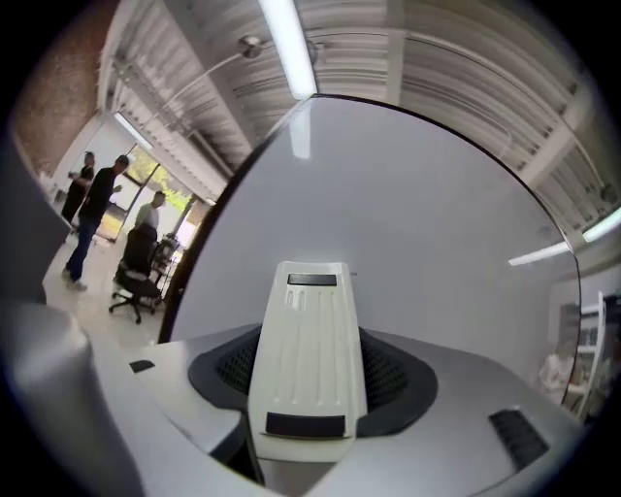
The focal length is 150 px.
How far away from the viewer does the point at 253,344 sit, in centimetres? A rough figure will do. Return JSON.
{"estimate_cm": 8}
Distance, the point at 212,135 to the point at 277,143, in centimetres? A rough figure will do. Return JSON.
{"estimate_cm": 292}
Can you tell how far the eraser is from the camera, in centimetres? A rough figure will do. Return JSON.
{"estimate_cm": 7}
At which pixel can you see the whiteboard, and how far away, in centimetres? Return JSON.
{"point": [438, 243], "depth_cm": 11}
